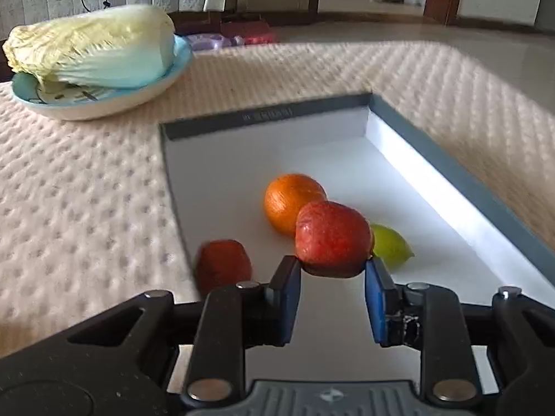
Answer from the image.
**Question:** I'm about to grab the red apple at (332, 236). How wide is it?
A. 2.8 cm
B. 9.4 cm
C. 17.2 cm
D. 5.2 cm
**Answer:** A.

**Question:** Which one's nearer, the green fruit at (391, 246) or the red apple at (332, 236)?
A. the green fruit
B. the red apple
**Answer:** B.

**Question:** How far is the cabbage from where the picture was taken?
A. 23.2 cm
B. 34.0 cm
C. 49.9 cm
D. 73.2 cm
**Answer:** B.

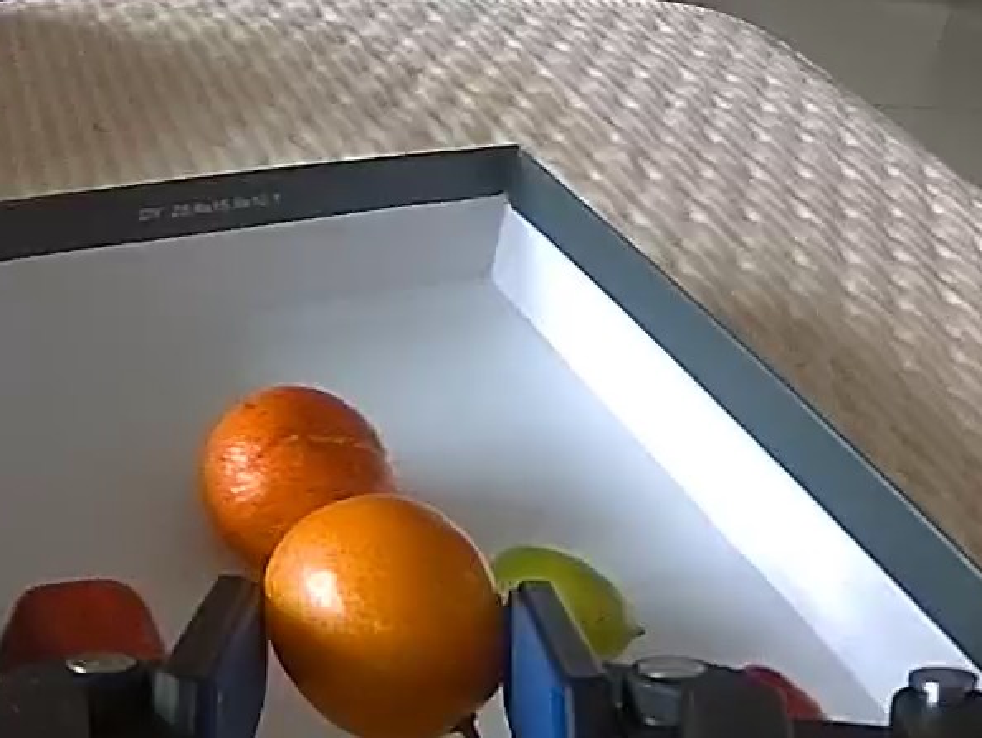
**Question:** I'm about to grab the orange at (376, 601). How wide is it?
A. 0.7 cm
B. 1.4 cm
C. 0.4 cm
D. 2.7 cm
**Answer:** D.

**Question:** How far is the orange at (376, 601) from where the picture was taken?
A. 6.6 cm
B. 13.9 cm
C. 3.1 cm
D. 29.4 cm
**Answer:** B.

